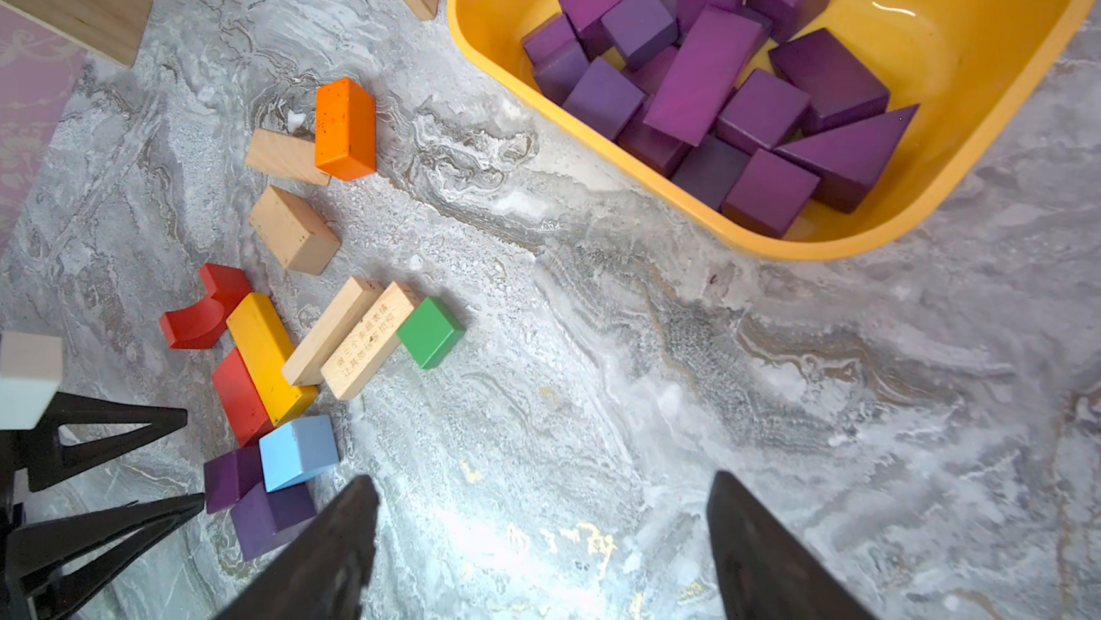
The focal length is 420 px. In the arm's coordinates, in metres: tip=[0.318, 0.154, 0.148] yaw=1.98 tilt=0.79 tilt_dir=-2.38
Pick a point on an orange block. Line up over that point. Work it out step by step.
Orange block: pixel (344, 102)
Going straight down, the gripper lands at: (622, 433)
Gap right in the picture ≈ -0.180 m
Gap up in the picture ≈ 0.199 m
Picture right, in the arm's axes = (cos(yaw), sin(yaw)) = (cos(1.98), sin(1.98)) = (-0.398, 0.917)
Picture up, in the arm's axes = (-sin(yaw), cos(yaw)) = (-0.917, -0.398)
Move = gap right × picture right + gap up × picture up = -0.180 × (-0.398, 0.917) + 0.199 × (-0.917, -0.398) = (-0.111, -0.244) m
Goal = tip + move = (0.318, 0.154) + (-0.111, -0.244) = (0.207, -0.090) m
Distance to move = √((-0.111)² + (-0.244)²) = 0.268 m
Already lined up (within 0.02 m)? 0.268 ≥ 0.02, so no
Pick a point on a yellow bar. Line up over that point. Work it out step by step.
Yellow bar: pixel (256, 328)
Going straight down, the gripper lands at: (622, 433)
Gap right in the picture ≈ -0.254 m
Gap up in the picture ≈ 0.056 m
Picture right, in the arm's axes = (cos(yaw), sin(yaw)) = (cos(1.98), sin(1.98)) = (-0.398, 0.917)
Picture up, in the arm's axes = (-sin(yaw), cos(yaw)) = (-0.917, -0.398)
Move = gap right × picture right + gap up × picture up = -0.254 × (-0.398, 0.917) + 0.056 × (-0.917, -0.398) = (0.050, -0.255) m
Goal = tip + move = (0.318, 0.154) + (0.050, -0.255) = (0.368, -0.101) m
Distance to move = √(0.050² + (-0.255)²) = 0.260 m
Already lined up (within 0.02 m)? 0.260 ≥ 0.02, so no
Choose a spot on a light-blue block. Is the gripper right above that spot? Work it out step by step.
Light-blue block: pixel (298, 448)
Going straight down, the gripper lands at: (622, 433)
Gap right in the picture ≈ -0.188 m
Gap up in the picture ≈ -0.013 m
Picture right, in the arm's axes = (cos(yaw), sin(yaw)) = (cos(1.98), sin(1.98)) = (-0.398, 0.917)
Picture up, in the arm's axes = (-sin(yaw), cos(yaw)) = (-0.917, -0.398)
Move = gap right × picture right + gap up × picture up = -0.188 × (-0.398, 0.917) + (-0.013) × (-0.917, -0.398) = (0.087, -0.167) m
Goal = tip + move = (0.318, 0.154) + (0.087, -0.167) = (0.405, -0.013) m
Distance to move = √(0.087² + (-0.167)²) = 0.188 m
Lined up (within 0.02 m)? 0.188 ≥ 0.02, so no
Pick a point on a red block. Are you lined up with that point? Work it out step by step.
Red block: pixel (193, 328)
Going straight down, the gripper lands at: (622, 433)
Gap right in the picture ≈ -0.317 m
Gap up in the picture ≈ 0.057 m
Picture right, in the arm's axes = (cos(yaw), sin(yaw)) = (cos(1.98), sin(1.98)) = (-0.398, 0.917)
Picture up, in the arm's axes = (-sin(yaw), cos(yaw)) = (-0.917, -0.398)
Move = gap right × picture right + gap up × picture up = -0.317 × (-0.398, 0.917) + 0.057 × (-0.917, -0.398) = (0.074, -0.313) m
Goal = tip + move = (0.318, 0.154) + (0.074, -0.313) = (0.392, -0.159) m
Distance to move = √(0.074² + (-0.313)²) = 0.322 m
Lined up (within 0.02 m)? 0.322 ≥ 0.02, so no
